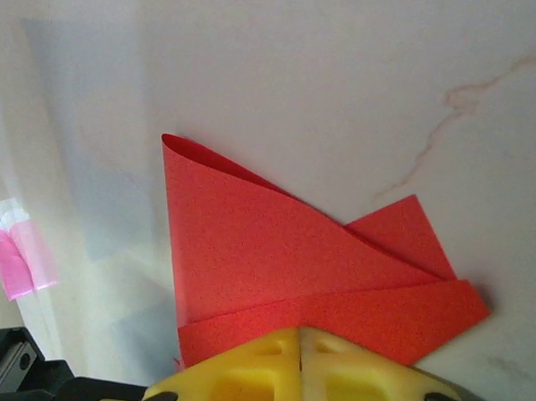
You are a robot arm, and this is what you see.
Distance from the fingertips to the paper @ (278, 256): 24 mm.
